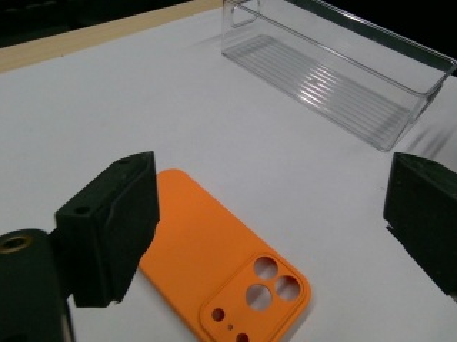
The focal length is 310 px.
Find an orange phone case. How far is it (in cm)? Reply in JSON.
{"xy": [223, 262], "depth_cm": 21.2}
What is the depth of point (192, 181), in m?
0.256
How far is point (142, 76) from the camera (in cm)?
36.7
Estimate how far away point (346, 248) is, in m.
0.244
